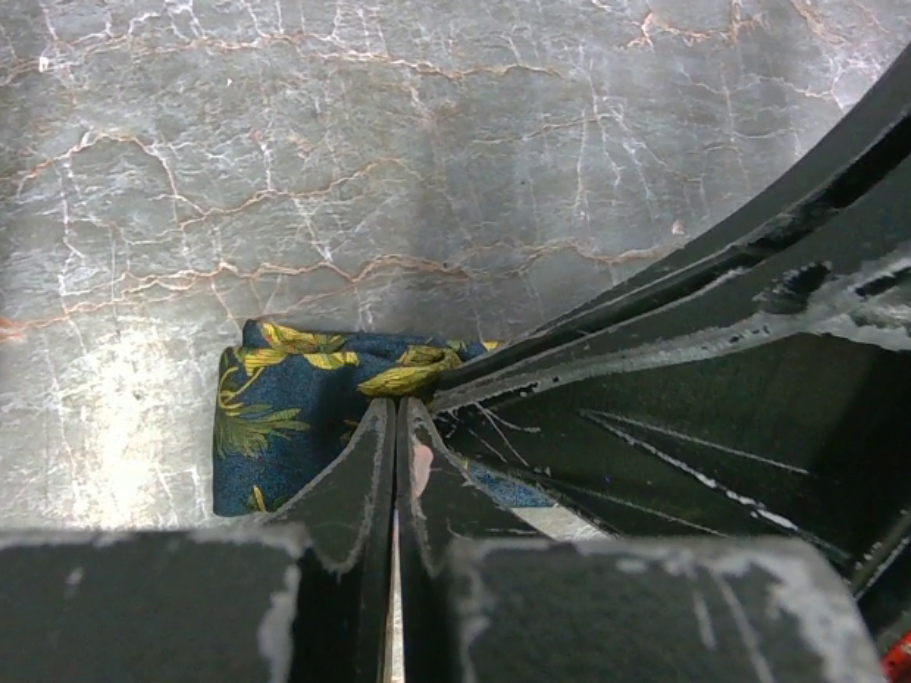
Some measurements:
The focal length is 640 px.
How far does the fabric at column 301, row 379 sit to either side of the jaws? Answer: Looks like 0.8 in to the left.
